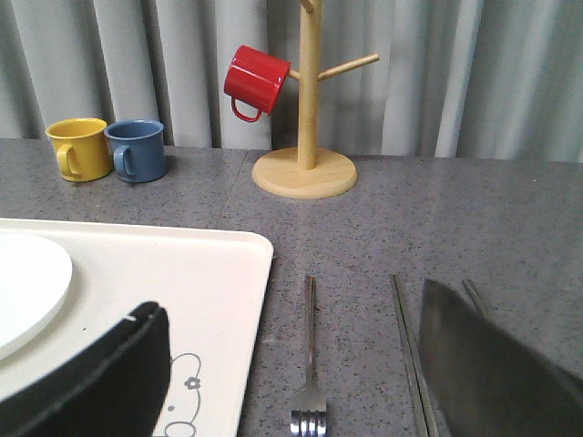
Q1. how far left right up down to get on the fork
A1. The offset is 0.010 m right and 0.170 m down.

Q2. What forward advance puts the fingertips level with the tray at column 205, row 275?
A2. Roughly 0.287 m ahead of the tips.

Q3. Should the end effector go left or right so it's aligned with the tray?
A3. Looks like left.

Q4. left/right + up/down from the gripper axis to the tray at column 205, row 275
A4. Aligning the claw with the tray at column 205, row 275 in the tool frame takes 0.086 m left and 0.144 m down.

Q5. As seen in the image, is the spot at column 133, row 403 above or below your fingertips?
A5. In the image, the spot at column 133, row 403 is below the fingertips.

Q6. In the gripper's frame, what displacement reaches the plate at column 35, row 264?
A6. In the end effector's own frame, reaching the plate at column 35, row 264 takes a move of 0.253 m left, 0.136 m down and 0.294 m forward.

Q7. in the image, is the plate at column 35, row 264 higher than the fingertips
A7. Yes.

